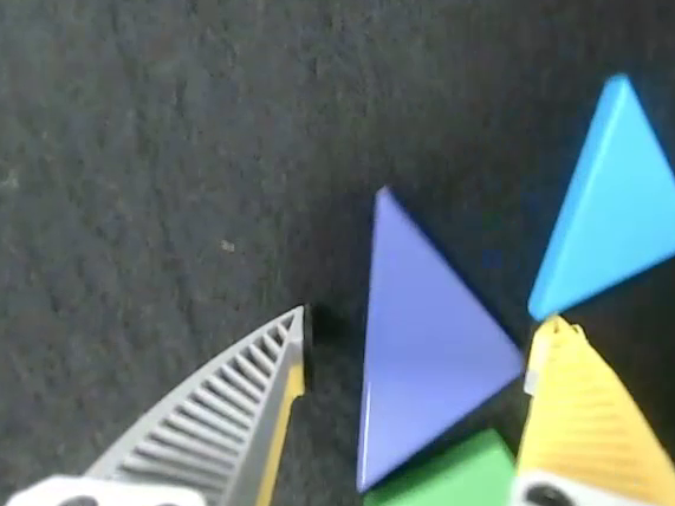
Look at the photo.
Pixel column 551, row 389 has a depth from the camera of 10 cm.
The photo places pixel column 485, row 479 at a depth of 13 cm.
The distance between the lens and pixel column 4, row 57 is 12 cm.
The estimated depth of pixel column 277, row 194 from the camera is 12 cm.
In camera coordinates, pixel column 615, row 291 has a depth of 12 cm.
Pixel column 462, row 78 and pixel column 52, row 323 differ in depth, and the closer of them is pixel column 462, row 78.
